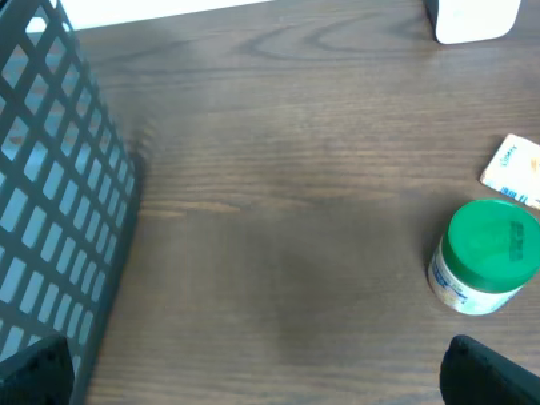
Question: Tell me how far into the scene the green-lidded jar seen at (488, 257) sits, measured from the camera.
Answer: 30.3 cm.

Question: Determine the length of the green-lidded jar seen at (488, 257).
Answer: 9.7 cm.

